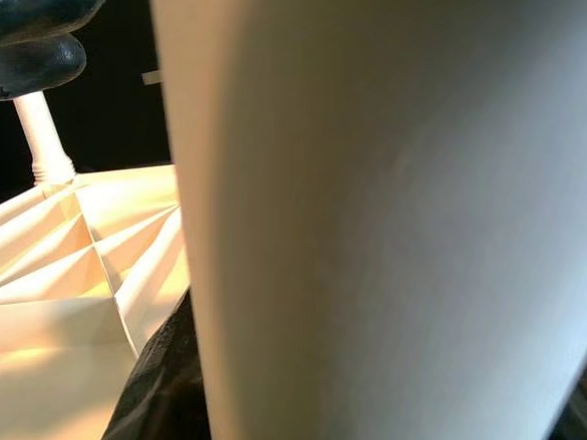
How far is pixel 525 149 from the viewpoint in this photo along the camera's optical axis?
0.048 m

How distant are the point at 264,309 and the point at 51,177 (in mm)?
647

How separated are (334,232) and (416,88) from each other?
2.0 cm

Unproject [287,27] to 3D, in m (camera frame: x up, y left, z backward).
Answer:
(0.022, 0.001, -0.046)

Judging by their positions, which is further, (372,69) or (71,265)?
(71,265)

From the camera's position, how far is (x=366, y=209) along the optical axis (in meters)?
0.051

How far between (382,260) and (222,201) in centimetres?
2.3

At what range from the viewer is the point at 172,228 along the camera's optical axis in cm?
40.9

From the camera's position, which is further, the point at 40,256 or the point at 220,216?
the point at 40,256

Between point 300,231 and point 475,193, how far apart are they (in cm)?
2.2

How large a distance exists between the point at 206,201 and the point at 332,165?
0.019 metres

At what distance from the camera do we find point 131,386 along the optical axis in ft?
0.208

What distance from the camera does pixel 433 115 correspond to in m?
0.047

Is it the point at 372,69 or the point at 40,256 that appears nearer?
the point at 372,69

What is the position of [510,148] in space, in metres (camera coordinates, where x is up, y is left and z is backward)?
(0.008, -0.026, -0.048)

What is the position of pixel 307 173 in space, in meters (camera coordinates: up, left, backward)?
(0.006, -0.002, -0.051)

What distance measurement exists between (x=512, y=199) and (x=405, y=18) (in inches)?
0.99

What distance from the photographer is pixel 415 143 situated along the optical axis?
4.8 cm

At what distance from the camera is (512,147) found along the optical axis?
4.8 cm

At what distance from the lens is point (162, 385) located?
0.061m

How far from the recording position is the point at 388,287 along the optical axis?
54 millimetres
